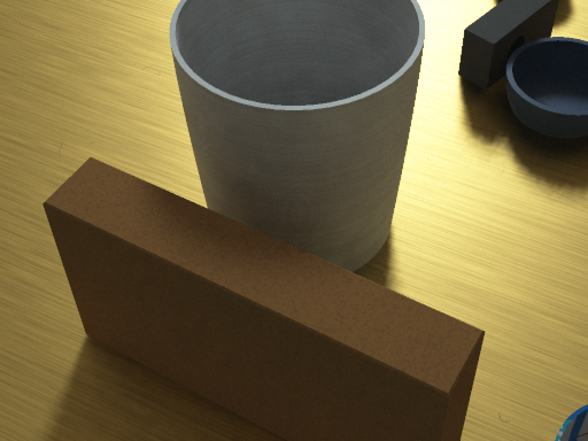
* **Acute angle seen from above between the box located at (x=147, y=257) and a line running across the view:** 31 degrees
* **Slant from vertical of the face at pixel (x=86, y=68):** 90 degrees
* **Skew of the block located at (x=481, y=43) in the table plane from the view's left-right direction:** 46 degrees
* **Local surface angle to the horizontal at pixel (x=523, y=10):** 0 degrees
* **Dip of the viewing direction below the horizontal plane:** 49 degrees
